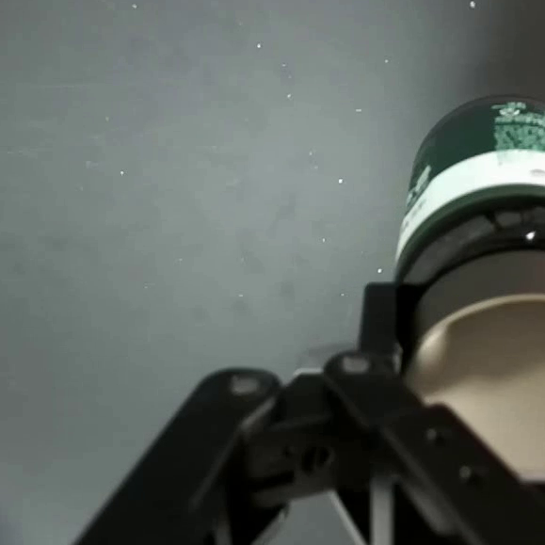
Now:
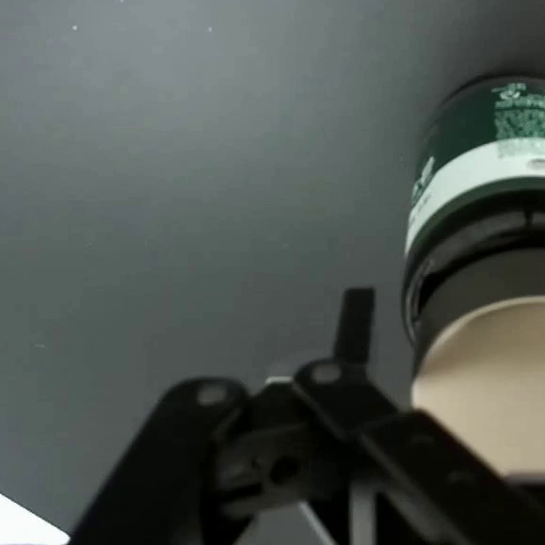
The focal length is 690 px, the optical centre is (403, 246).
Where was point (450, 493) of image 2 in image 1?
on the gripper
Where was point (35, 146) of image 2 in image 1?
hidden
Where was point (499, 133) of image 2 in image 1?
moved
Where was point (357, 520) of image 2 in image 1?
on the gripper
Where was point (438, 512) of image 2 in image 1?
on the gripper
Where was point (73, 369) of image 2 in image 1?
out of view
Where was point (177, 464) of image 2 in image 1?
on the gripper
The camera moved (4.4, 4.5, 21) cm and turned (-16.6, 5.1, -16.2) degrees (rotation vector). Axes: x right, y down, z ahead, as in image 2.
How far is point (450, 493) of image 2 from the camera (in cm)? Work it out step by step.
In image 1: it moves with the camera, so can't triangulate
Estimated depth ~ 8.4 cm
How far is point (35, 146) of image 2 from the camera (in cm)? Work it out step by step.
In image 1: hidden, so can't triangulate
Estimated depth ~ 25.4 cm
